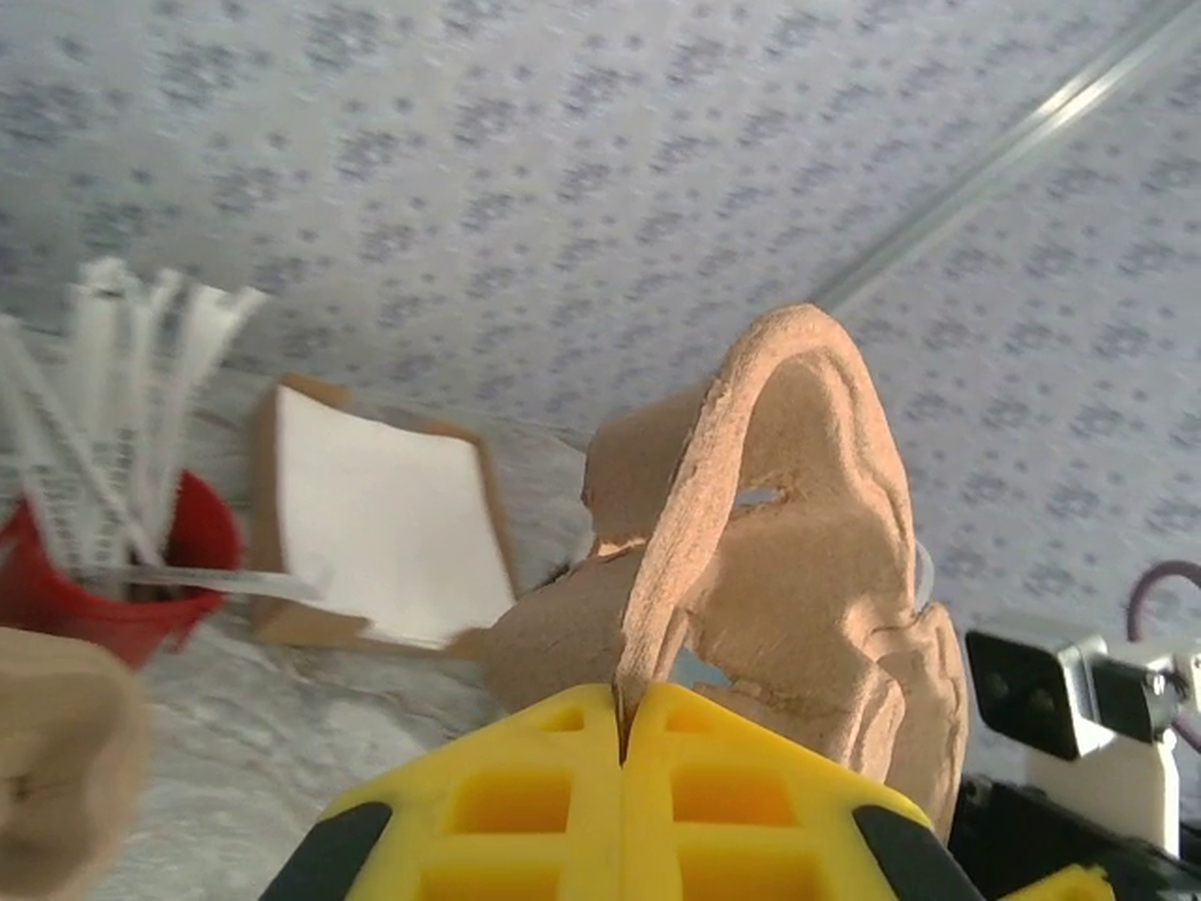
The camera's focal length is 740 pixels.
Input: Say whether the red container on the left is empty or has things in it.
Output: Has things in it
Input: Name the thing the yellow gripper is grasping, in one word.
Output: Carrier
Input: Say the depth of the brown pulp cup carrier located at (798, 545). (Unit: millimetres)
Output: 156
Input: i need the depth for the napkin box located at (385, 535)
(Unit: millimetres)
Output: 584
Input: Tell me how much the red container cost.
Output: I can't tell what the red container cost from a photo.
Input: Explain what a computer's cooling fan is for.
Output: It moves air through the computer to carry heat away from its parts.
